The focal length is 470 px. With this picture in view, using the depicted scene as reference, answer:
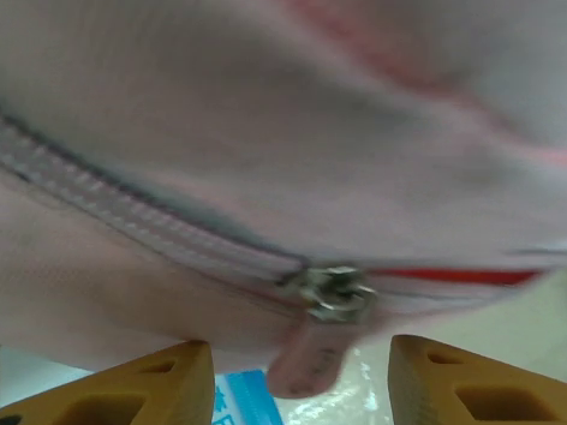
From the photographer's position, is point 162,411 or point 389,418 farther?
point 389,418

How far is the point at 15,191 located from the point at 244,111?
0.037 meters

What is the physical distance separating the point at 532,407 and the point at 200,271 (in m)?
0.056

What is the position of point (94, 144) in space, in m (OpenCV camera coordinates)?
(-0.028, -0.010, 0.068)

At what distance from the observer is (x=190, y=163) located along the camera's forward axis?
0.233 ft

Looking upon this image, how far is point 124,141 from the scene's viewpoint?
0.068 metres

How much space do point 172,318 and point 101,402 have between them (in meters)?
0.022

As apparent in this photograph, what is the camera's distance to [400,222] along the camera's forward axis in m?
0.077

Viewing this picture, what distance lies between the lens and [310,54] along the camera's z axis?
0.196 ft

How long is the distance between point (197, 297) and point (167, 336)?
0.015 metres

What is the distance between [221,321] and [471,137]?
5.8cm

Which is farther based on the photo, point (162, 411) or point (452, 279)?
point (452, 279)

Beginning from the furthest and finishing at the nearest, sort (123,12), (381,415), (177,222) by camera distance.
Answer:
(381,415) → (177,222) → (123,12)

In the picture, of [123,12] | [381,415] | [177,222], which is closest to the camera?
[123,12]

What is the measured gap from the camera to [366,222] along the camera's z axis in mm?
77

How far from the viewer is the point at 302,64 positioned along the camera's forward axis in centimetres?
6.0

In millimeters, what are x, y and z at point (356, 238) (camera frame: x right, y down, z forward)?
(12, 4, 79)

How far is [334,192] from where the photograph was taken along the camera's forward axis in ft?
0.243

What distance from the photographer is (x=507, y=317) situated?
0.222 metres

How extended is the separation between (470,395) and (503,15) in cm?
5.4

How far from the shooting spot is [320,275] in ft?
0.276

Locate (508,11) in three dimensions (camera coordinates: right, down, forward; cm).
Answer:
(2.7, -2.4, 5.4)

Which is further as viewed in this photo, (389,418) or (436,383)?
(389,418)
